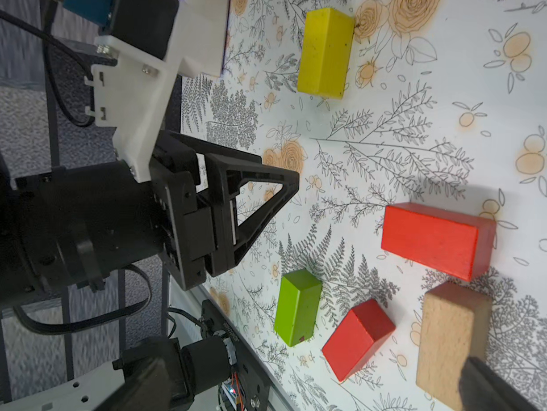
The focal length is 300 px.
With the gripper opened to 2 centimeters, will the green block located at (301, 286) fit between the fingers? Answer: No
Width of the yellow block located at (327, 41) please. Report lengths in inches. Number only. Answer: 1.6
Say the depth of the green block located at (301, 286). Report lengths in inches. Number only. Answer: 11.2
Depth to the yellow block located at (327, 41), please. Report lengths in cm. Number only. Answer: 23.7
